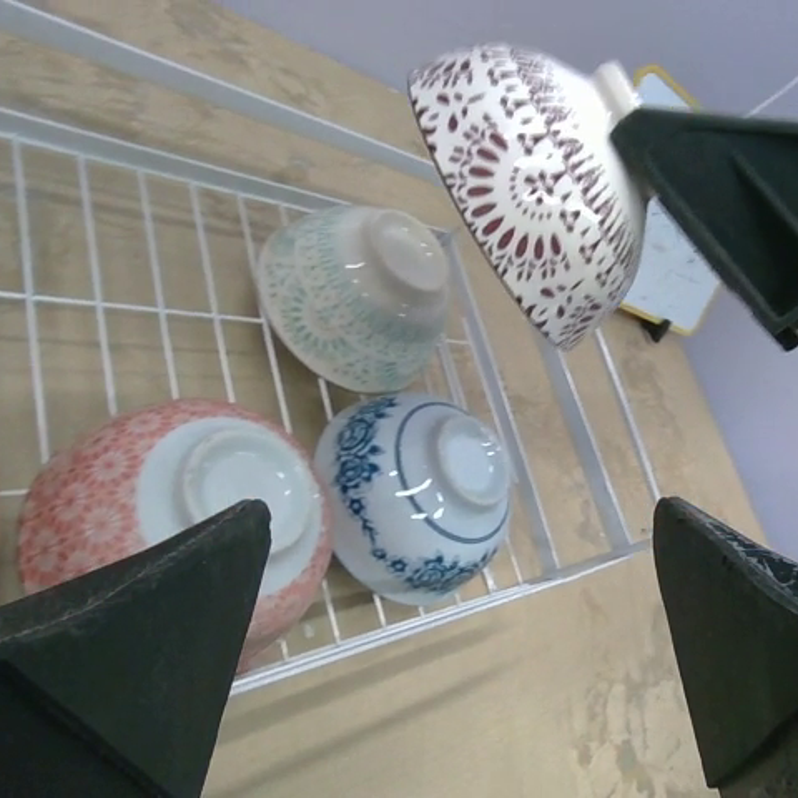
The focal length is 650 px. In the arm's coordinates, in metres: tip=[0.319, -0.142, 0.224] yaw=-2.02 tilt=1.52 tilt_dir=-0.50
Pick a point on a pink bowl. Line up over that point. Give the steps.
Pink bowl: pixel (90, 514)
Spot straight below the gripper: (134, 692)
Offset right in the image ≈ -0.053 m
Offset up in the image ≈ 0.031 m
Image right, in the arm's axes = (cos(yaw), sin(yaw)) = (cos(-2.02), sin(-2.02)) = (-0.434, -0.901)
Image up, in the arm's axes = (-sin(yaw), cos(yaw)) = (0.901, -0.434)
Move = offset right × image right + offset up × image up = -0.053 × (-0.434, -0.901) + 0.031 × (0.901, -0.434) = (0.051, 0.034) m
New position = tip + move = (0.319, -0.142) + (0.051, 0.034) = (0.370, -0.108) m
Length of the move = √(0.051² + 0.034²) = 0.061 m
Lined up before the move (within 0.02 m)? 0.061 ≥ 0.02, so no
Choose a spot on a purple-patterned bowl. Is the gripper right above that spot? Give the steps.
Purple-patterned bowl: pixel (514, 125)
Spot straight below the gripper: (134, 692)
Offset right in the image ≈ -0.014 m (as if seen from straight overhead; perspective puts the point's pixel right of the landing spot)
Offset up in the image ≈ 0.105 m
Image right, in the arm's axes = (cos(yaw), sin(yaw)) = (cos(-2.02), sin(-2.02)) = (-0.434, -0.901)
Image up, in the arm's axes = (-sin(yaw), cos(yaw)) = (0.901, -0.434)
Move = offset right × image right + offset up × image up = -0.014 × (-0.434, -0.901) + 0.105 × (0.901, -0.434) = (0.101, -0.033) m
New position = tip + move = (0.319, -0.142) + (0.101, -0.033) = (0.420, -0.175) m
Length of the move = √(0.101² + (-0.033)²) = 0.106 m
Lined up (within 0.02 m)? 0.106 ≥ 0.02, so no
